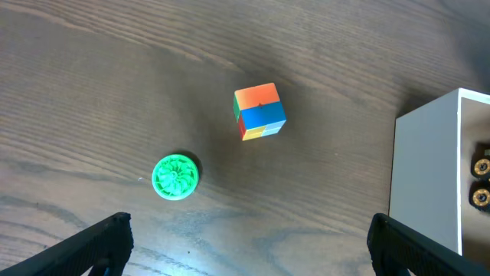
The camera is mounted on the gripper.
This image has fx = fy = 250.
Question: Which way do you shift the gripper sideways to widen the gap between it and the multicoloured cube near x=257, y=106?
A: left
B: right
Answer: A

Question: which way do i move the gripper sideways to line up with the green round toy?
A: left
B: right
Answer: A

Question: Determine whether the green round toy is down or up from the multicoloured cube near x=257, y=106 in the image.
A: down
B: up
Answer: A

